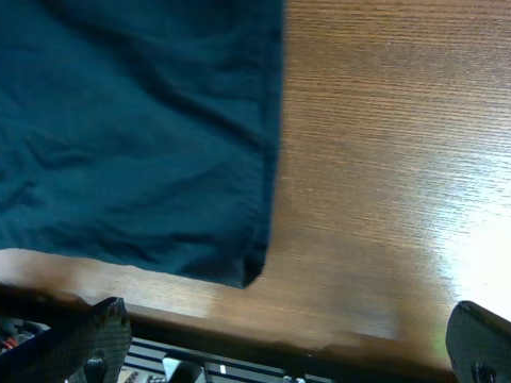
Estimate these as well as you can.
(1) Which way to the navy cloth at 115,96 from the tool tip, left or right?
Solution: Should be left.
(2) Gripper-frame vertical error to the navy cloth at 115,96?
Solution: The navy cloth at 115,96 is 2.9 cm up.
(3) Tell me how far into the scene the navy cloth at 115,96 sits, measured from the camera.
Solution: Its depth is about 25.1 cm.
